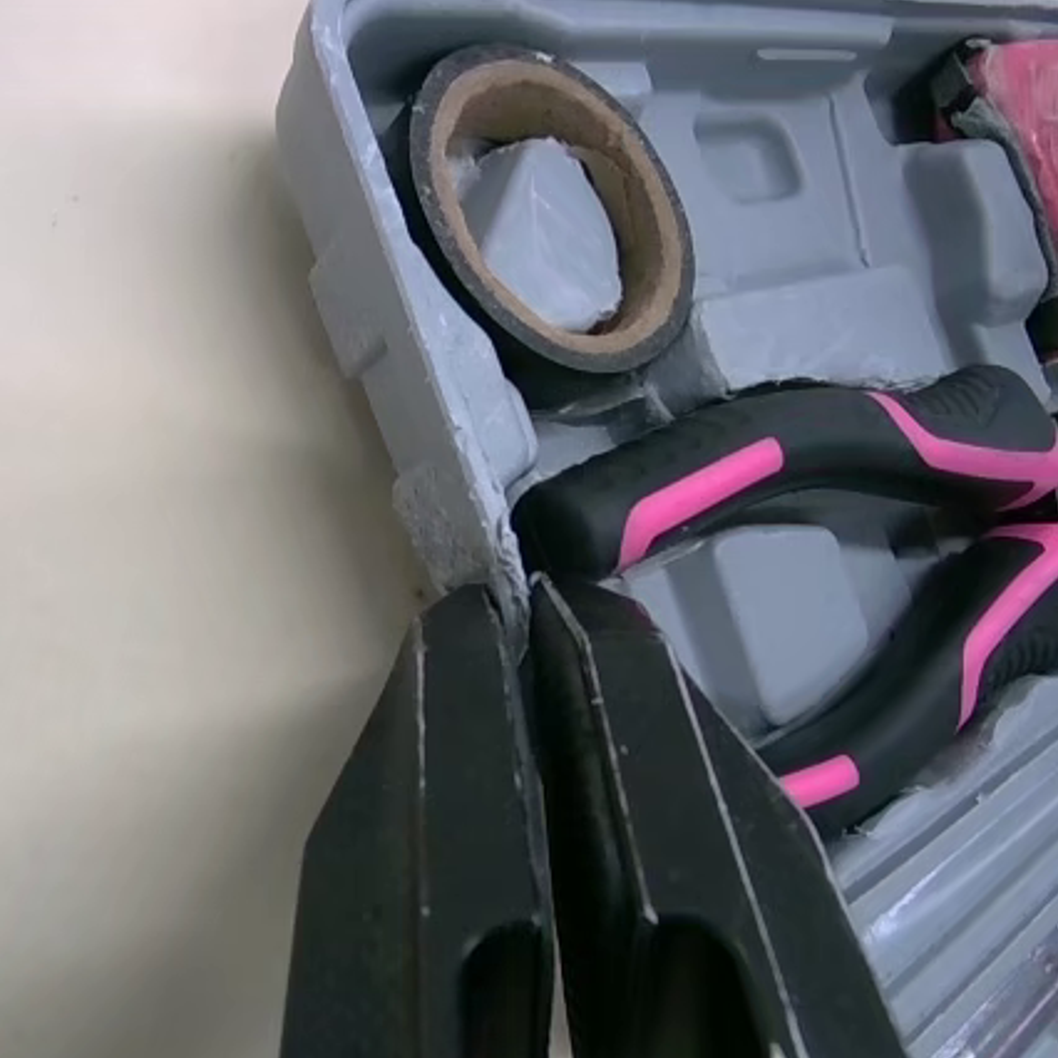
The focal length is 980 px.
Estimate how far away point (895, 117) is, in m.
0.178
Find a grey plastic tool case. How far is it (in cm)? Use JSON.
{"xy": [795, 189], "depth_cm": 15.8}
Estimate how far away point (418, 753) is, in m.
0.066
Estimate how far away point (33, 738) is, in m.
0.103
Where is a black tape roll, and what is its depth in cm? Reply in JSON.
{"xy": [659, 252], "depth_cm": 11.9}
